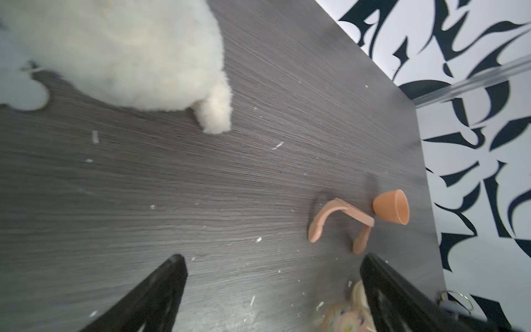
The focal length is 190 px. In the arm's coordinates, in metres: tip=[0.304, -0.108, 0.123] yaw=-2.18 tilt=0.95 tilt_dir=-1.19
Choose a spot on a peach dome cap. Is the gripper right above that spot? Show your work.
Peach dome cap: at (392, 206)
Going straight down, the gripper lands at: (203, 242)
Gap right in the picture ≈ 0.338 m
Gap up in the picture ≈ 0.037 m
Picture right, in the arm's axes = (cos(yaw), sin(yaw)) = (cos(-2.18), sin(-2.18)) = (-0.572, -0.820)
Picture up, in the arm's axes = (-sin(yaw), cos(yaw)) = (0.820, -0.572)
Move = gap right × picture right + gap up × picture up = 0.338 × (-0.572, -0.820) + 0.037 × (0.820, -0.572) = (-0.163, -0.298) m
Goal = tip + move = (0.304, -0.108) + (-0.163, -0.298) = (0.141, -0.406) m
Distance to move = √((-0.163)² + (-0.298)²) = 0.340 m
Lined up (within 0.02 m)? 0.340 ≥ 0.02, so no
